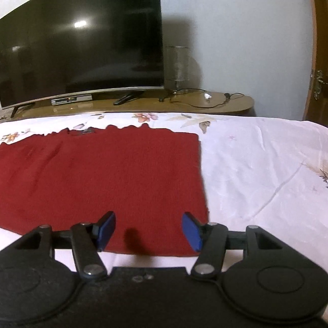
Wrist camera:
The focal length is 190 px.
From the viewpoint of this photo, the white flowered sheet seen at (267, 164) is 296 mm away.
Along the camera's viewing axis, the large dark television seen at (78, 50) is 765 mm out.
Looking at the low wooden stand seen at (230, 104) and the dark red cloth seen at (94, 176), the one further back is the low wooden stand.
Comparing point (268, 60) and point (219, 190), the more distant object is point (268, 60).
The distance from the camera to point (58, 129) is 429 mm.
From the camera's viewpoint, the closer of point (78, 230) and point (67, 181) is point (78, 230).
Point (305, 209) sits 207 mm from the camera.
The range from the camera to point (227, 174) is 272 mm.
